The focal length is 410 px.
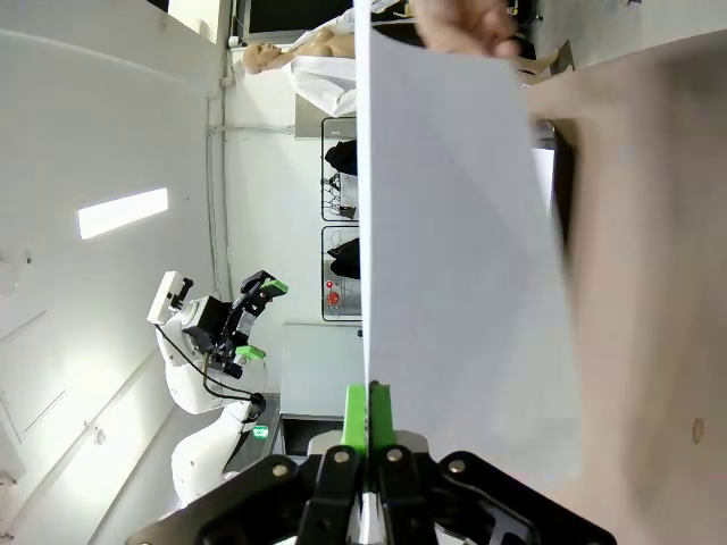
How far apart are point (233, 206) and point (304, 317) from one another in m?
1.352

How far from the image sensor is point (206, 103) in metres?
3.317

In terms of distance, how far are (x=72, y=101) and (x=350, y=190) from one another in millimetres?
2549

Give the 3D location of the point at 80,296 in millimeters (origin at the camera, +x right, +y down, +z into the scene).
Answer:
(-1600, 66, 2051)

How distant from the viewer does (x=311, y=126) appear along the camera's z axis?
3.609 metres

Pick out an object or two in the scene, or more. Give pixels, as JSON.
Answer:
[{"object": "paper", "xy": [466, 261]}]

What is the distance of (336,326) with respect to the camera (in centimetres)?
431.4

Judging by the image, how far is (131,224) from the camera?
99.00 inches

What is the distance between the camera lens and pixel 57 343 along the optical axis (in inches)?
73.02

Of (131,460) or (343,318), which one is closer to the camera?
(131,460)

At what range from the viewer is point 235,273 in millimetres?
4176

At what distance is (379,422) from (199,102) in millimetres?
3730

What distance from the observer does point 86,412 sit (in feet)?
6.818

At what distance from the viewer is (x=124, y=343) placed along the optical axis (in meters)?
2.504

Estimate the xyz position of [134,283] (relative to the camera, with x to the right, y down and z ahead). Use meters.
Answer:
(-1.526, -0.016, 2.607)

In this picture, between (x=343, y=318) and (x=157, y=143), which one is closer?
(x=157, y=143)

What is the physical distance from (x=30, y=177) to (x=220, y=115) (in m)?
2.345

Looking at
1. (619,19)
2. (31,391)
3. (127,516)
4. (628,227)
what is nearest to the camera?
(628,227)
